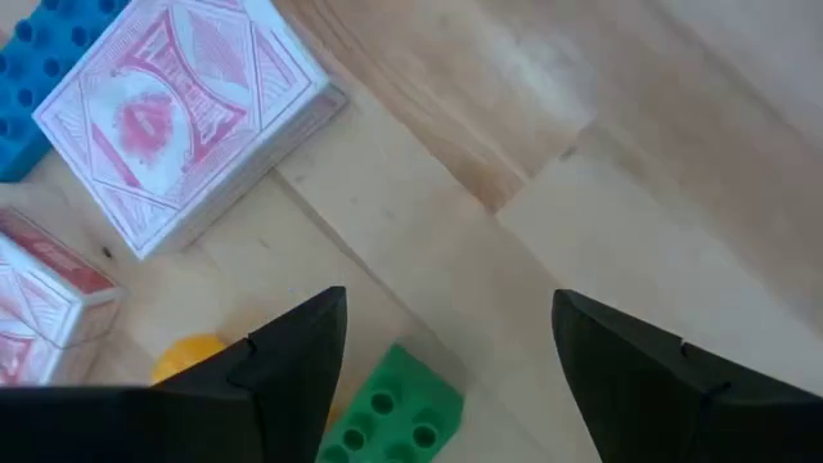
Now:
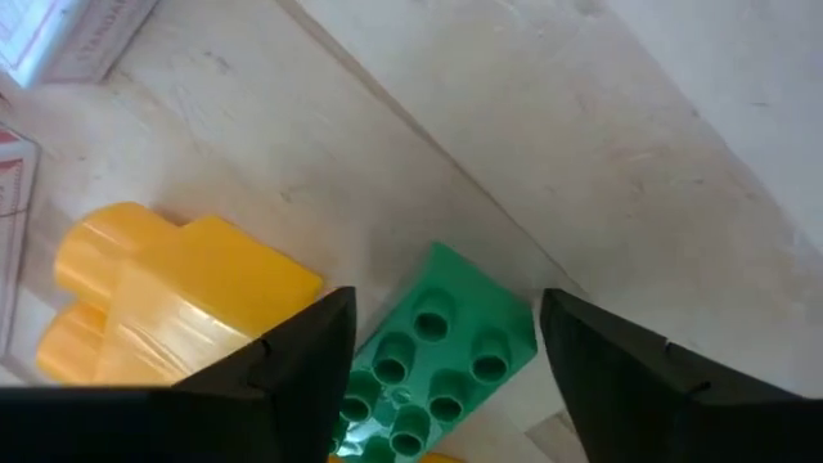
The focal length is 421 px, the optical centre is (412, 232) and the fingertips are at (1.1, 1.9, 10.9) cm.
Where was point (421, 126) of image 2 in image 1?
[387, 287]
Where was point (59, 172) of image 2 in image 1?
[137, 310]
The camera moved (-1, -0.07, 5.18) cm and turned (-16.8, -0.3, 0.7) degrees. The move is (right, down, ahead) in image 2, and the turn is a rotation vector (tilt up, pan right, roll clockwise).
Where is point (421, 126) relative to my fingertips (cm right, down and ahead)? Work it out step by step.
Same point in image 1: (387, 287)
Lens distortion: small
Without the rotation = (387, 287) rotated by (16.8, 0.3, -0.7) degrees = (389, 163)
Shift in y = 163 - 126 = 37 px
Pixels from centre = 163 - 232 = -69 px
Depth = (focal length · move down - pixels from centre · move ahead) / shift = (421 · (-0.07) - (-69) · 5.18) / 37 = (-29.47 - (-357.42)) / 37 = 327.95 / 37 = 8.9 cm
Right of the camera = (x - centre x) · depth / focal length = (421 - 412) · 8.9 / 421 = 0.2 cm
Down from the camera = (y - centre y) · depth / focal length = (126 - 232) · 8.9 / 421 = -2.2 cm
Offset = (right, down, depth) - fingertips = (0.2, -2.2, 8.9) - (1.1, 1.9, 10.9) = (-0.9, -4.1, -2.0) cm
Would the fingertips close on that exact spot? no
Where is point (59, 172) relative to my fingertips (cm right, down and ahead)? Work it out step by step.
Same point in image 1: (137, 310)
Lens distortion: small
Without the rotation = (137, 310) rotated by (16.8, 0.3, -0.7) degrees = (144, 189)
Shift in x = 144 - 59 = 85 px
Pixels from centre = 144 - 412 = -268 px
Depth = (focal length · move right - pixels from centre · move ahead) / shift = (421 · (-1) - (-268) · 5.18) / 85 = (-421 - (-1388.24)) / 85 = 967.24 / 85 = 11.4 cm
Right of the camera = (x - centre x) · depth / focal length = (59 - 412) · 11.4 / 421 = -9.6 cm
Down from the camera = (y - centre y) · depth / focal length = (172 - 232) · 11.4 / 421 = -1.6 cm
Offset = (right, down, depth) - fingertips = (-9.6, -1.6, 11.4) - (1.1, 1.9, 10.9) = (-10.7, -3.5, 0.5) cm
Would the fingertips close on that exact spot? no
